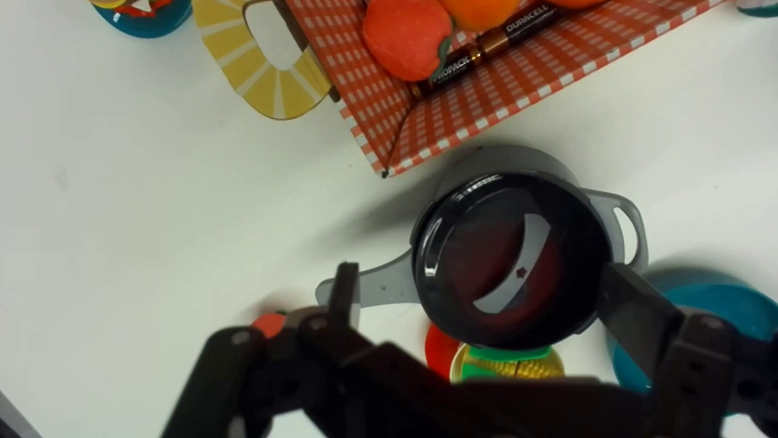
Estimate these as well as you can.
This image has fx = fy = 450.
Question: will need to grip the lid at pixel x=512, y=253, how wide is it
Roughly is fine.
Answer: ~11 centimetres

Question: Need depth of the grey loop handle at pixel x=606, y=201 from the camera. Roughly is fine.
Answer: ~24 centimetres

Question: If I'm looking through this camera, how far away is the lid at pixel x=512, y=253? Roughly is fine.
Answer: ~26 centimetres

